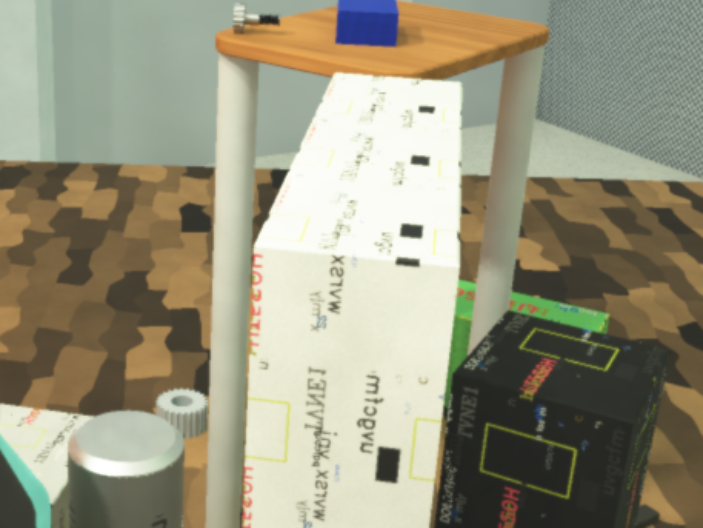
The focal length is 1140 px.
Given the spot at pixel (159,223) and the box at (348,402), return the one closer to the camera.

Pretty sure it's the box at (348,402).

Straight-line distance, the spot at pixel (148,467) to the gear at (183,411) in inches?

My estimate is 10.4 in.

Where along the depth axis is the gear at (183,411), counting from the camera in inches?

The depth is 29.9 in.

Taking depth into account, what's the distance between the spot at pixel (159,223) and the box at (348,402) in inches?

About 34.2 in.

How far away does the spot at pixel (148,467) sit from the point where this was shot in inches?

The camera is 19.5 in from the spot at pixel (148,467).

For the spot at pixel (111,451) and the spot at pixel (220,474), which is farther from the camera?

The spot at pixel (220,474) is the farther one.

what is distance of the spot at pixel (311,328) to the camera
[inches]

The depth is 11.0 in.

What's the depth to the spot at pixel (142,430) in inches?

The depth is 20.4 in.

